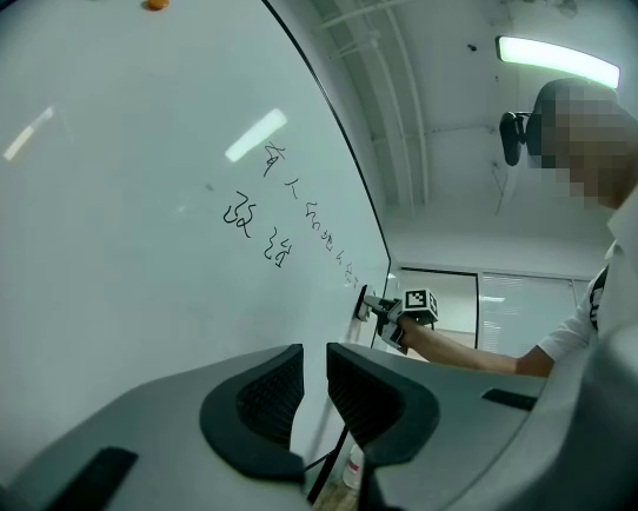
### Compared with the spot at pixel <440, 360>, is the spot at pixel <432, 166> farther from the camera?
yep

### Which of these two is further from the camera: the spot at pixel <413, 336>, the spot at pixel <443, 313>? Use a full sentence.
Depth comparison of the spot at pixel <413, 336> and the spot at pixel <443, 313>: the farther is the spot at pixel <443, 313>.

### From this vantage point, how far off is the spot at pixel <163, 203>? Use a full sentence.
Measured from the camera, the spot at pixel <163, 203> is 13.1 cm away.

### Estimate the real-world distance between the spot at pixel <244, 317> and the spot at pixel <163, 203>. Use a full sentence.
As the crow flies, the spot at pixel <244, 317> to the spot at pixel <163, 203> is 15.8 cm.

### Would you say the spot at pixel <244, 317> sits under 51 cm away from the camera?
yep

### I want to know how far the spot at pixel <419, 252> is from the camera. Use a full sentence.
In this image, the depth of the spot at pixel <419, 252> is roughly 213.6 cm.

